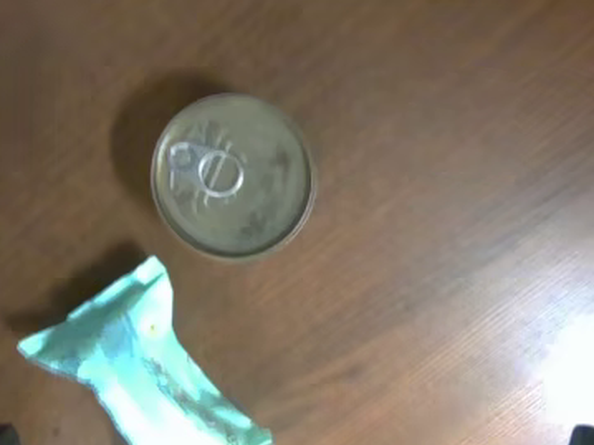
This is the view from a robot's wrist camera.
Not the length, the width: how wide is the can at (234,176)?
about 7.6 cm
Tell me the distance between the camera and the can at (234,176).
about 25.4 cm
